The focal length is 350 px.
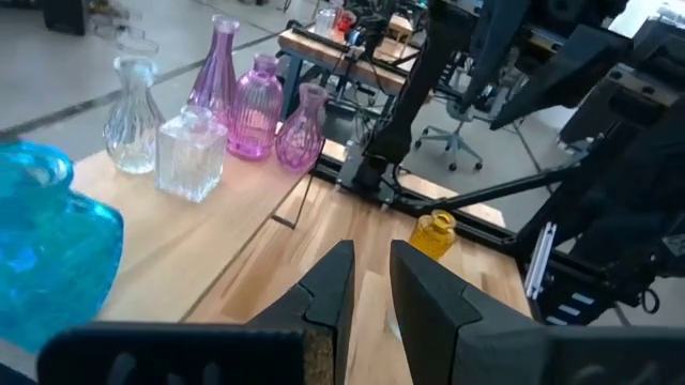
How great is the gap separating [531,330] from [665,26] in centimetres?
25.1

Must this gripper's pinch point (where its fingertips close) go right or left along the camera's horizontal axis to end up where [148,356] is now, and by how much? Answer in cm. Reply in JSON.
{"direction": "left", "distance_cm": 3.0}

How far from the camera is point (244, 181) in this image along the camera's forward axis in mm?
420

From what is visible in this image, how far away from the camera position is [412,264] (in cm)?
8.5

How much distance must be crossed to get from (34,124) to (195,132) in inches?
84.07

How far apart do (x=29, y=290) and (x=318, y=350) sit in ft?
0.701

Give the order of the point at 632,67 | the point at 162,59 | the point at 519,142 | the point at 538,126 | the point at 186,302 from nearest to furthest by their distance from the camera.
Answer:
the point at 632,67 → the point at 186,302 → the point at 162,59 → the point at 519,142 → the point at 538,126

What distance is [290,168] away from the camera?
18.35 inches

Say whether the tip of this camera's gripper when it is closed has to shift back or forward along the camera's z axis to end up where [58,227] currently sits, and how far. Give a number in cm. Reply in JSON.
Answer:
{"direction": "forward", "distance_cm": 7.1}

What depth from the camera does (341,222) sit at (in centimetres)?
65.4

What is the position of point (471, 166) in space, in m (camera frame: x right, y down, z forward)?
(1.197, -0.275, 3.270)

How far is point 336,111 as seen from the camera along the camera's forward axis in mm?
2836

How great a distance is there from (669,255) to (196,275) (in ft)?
2.847

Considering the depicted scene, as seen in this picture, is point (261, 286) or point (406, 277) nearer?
point (406, 277)

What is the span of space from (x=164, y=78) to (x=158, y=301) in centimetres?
292.4

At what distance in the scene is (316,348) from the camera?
35 mm

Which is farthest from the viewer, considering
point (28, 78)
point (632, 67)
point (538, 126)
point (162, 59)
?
point (538, 126)

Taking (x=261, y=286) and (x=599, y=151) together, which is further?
(x=599, y=151)

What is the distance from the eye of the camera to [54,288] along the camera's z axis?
183 mm

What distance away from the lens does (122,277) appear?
0.892ft

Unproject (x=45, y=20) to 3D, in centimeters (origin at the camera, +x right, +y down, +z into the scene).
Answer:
(-234.6, -137.0, 269.5)

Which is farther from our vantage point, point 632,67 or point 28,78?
point 28,78

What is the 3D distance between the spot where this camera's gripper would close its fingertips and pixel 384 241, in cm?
55.4

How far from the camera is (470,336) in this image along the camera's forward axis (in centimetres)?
5.6

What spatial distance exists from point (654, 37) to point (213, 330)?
276 millimetres

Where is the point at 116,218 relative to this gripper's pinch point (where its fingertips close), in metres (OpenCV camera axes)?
(-0.148, -0.005, 0.098)

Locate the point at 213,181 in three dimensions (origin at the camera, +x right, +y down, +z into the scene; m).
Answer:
(-0.144, -0.016, 0.381)
